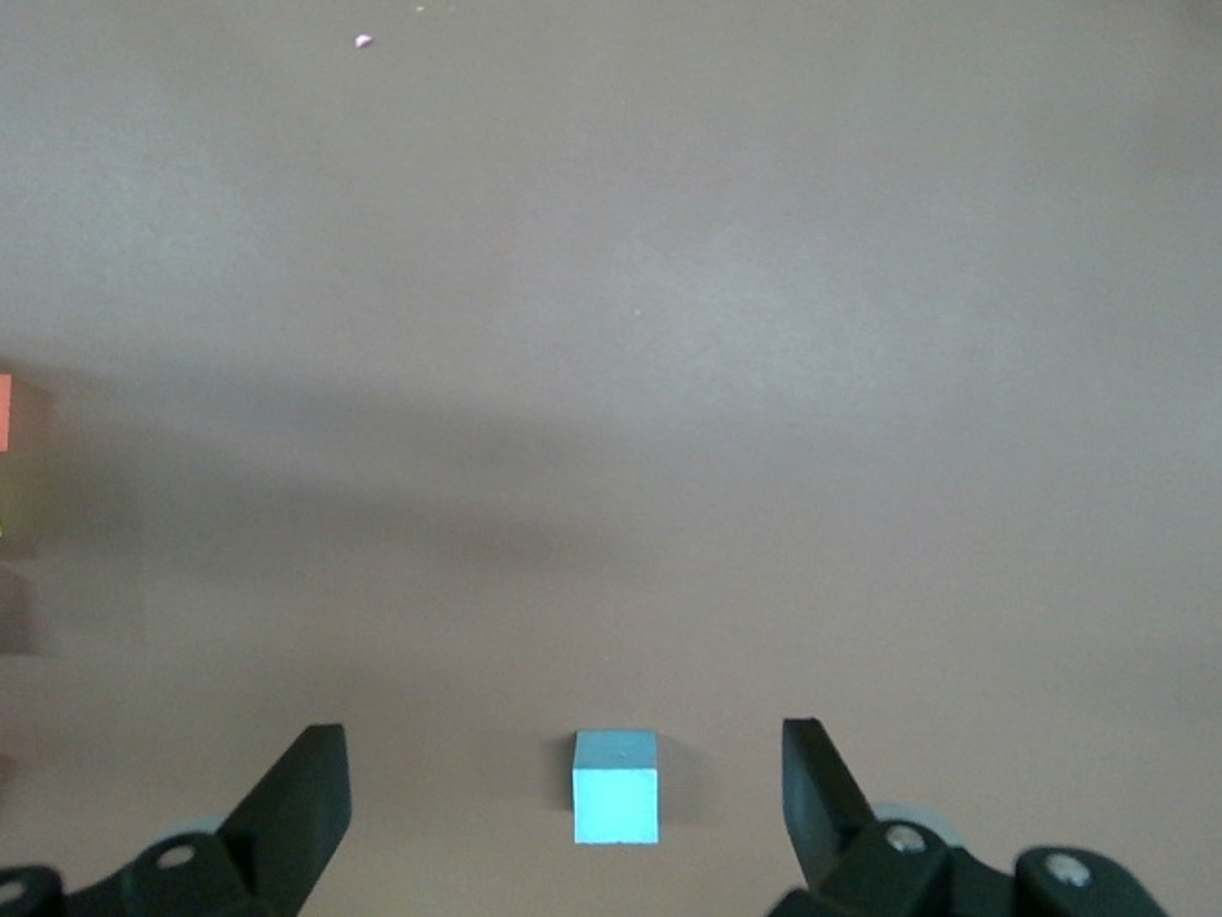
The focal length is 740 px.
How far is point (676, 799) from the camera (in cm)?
59.1
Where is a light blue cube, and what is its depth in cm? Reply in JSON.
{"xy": [617, 759], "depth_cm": 54.4}
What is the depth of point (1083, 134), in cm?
51.8
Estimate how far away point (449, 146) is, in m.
0.525
